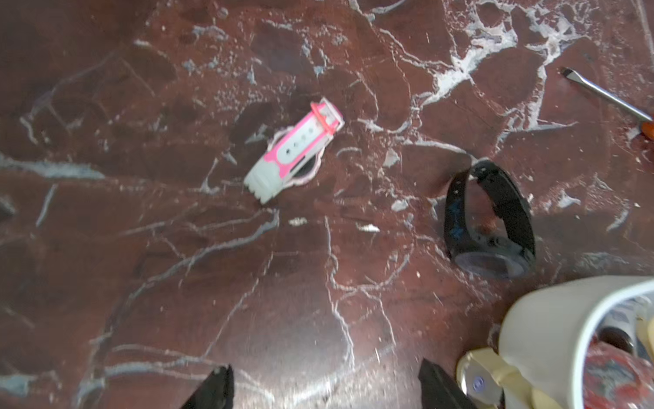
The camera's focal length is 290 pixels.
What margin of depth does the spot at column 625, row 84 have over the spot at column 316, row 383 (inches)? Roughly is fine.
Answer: 4 inches.
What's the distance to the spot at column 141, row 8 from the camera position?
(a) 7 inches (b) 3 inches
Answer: a
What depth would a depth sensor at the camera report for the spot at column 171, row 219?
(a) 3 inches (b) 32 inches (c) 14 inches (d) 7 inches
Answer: d
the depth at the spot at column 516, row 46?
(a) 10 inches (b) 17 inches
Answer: a
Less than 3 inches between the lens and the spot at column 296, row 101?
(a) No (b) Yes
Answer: a
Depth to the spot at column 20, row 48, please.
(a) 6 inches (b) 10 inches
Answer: a
